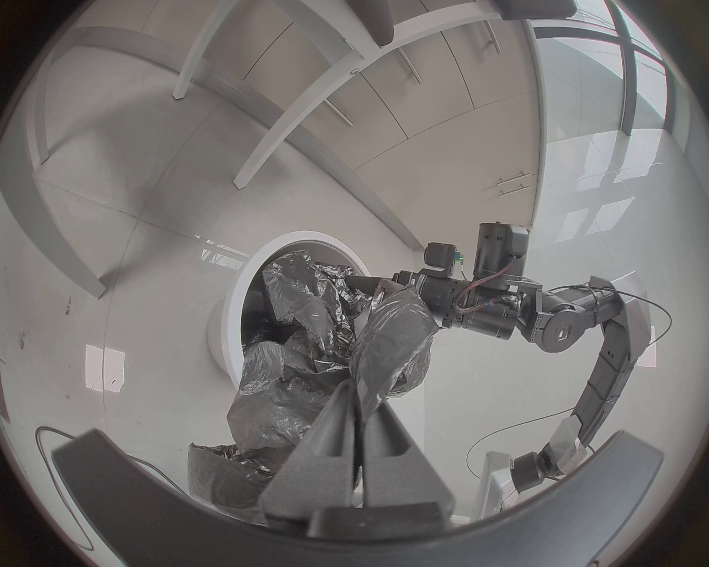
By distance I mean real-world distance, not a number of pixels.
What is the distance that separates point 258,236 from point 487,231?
17.61 inches

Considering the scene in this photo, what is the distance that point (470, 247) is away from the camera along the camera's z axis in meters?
1.037

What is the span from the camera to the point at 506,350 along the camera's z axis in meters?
0.776

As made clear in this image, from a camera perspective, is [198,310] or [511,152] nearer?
[198,310]

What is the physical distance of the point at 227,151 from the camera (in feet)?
1.213

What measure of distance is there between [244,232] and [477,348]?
1115mm

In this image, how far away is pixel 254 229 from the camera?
414 mm

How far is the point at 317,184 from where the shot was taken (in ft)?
2.061

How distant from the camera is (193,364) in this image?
0.255 metres

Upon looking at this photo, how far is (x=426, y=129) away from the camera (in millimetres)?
455

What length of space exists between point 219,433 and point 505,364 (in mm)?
1129

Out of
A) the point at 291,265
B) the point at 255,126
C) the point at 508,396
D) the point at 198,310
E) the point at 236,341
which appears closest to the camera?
the point at 236,341

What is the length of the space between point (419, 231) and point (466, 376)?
81.5 cm

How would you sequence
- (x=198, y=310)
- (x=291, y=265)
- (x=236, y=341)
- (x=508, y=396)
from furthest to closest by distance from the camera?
1. (x=508, y=396)
2. (x=198, y=310)
3. (x=291, y=265)
4. (x=236, y=341)

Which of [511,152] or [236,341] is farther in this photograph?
[511,152]

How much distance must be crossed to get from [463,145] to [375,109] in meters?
0.310

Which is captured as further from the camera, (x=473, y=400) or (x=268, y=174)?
(x=473, y=400)

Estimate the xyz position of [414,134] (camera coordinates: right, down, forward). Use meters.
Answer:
(0.182, -0.457, 0.476)

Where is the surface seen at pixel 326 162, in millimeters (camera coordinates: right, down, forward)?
(-108, -460, 648)

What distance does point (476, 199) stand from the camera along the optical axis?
715 mm

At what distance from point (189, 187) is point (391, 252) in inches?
35.11

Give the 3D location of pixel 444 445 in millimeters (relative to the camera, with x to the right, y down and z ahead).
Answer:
(483, 869, 780)

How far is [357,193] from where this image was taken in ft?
2.632
